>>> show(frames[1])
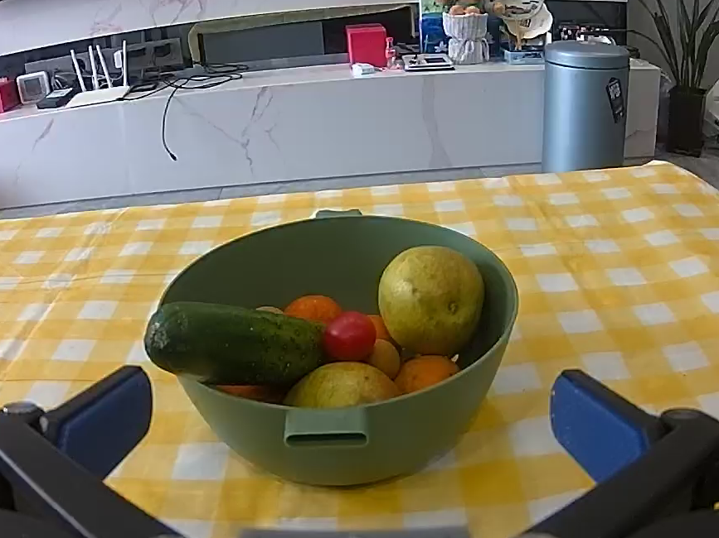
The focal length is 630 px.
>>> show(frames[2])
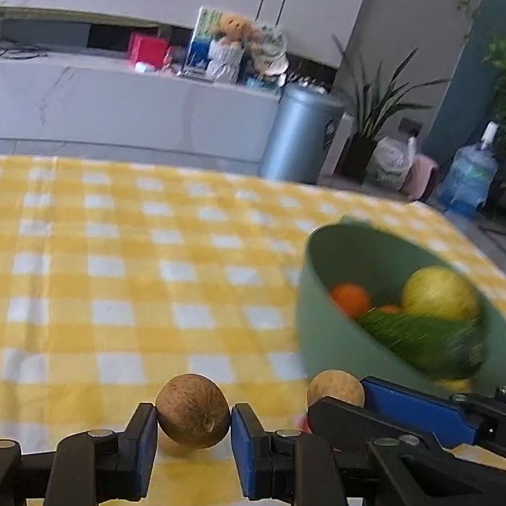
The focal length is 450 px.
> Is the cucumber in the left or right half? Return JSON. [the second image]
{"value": "right"}
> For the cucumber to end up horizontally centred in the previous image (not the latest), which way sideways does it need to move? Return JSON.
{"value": "right"}
